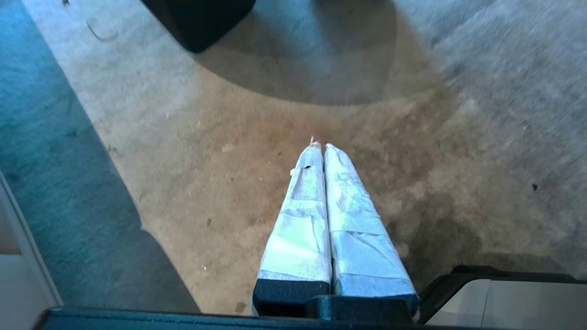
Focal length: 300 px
Is the gap between the camera and the spot at (x=423, y=35) smaller than 31 cm? Return a boolean.
false

If I'm looking through this camera, how far away is the spot at (x=105, y=189)? No need to be exact. Use a full sentence.
Seen from the camera, the spot at (x=105, y=189) lies at a depth of 66 cm.

How far away from the viewer does the spot at (x=486, y=33) sit? No need to be exact. Use a full sentence.
In this image, the depth of the spot at (x=486, y=33) is roughly 75 cm.

How far is the spot at (x=141, y=166) from me, looking through this camera? No need to be exact. Use a full sentence.
Measured from the camera, the spot at (x=141, y=166) is 67 cm away.

